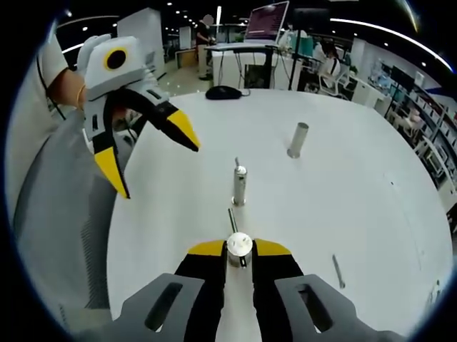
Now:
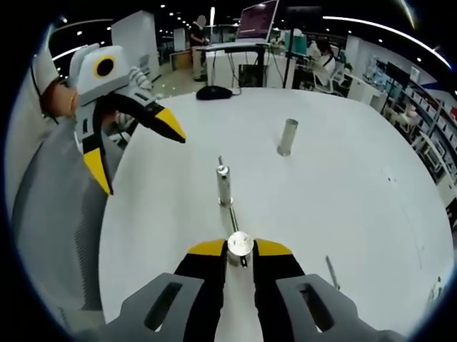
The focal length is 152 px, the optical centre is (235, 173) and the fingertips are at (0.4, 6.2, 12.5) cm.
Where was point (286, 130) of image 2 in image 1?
[297, 133]
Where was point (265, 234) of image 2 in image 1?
[267, 235]
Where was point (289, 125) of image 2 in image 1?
[300, 128]
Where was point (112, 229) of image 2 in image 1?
[121, 228]
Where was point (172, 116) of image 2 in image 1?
[185, 119]
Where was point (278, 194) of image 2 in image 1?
[287, 195]
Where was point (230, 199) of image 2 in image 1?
[243, 199]
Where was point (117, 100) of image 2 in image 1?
[128, 97]
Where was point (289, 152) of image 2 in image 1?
[298, 154]
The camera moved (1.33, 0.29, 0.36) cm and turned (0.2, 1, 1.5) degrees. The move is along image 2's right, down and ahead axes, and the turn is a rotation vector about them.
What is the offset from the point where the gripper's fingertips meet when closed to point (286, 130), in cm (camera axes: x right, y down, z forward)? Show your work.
In image 1: (297, 133)
Lens distortion: small
Without the rotation = (297, 133) rotated by (-0.2, -1, -1.5) degrees = (293, 132)
Disparity in x = 293 - 286 = 7 px, too small to triangulate
Depth ≈ 22.1 cm
Right of the camera ≈ 8.0 cm
Down from the camera ≈ -6.9 cm
From the fingertips = (right, down, depth) - fingertips = (8.0, -6.9, 22.1) - (0.4, 6.2, 12.5) = (7.6, -13.1, 9.6) cm
If I closed now, would that point be between the fingertips? no
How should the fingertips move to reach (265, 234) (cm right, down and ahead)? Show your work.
In image 1: (267, 235)
Lens distortion: too large to triangulate
Depth ≈ 16.8 cm
Right of the camera ≈ 3.5 cm
Down from the camera ≈ 7.2 cm
From the fingertips = (right, down, depth) - fingertips = (3.5, 7.2, 16.8) - (0.4, 6.2, 12.5) = (3.1, 1.0, 4.3) cm
If I closed now, would that point be between the fingertips? no
